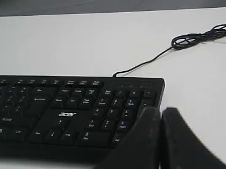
Only counting the approach direction, the keyboard seen at (59, 110) is forward of the fingertip plane by 24.5 cm.
The side of the gripper that the keyboard seen at (59, 110) is on is the left.
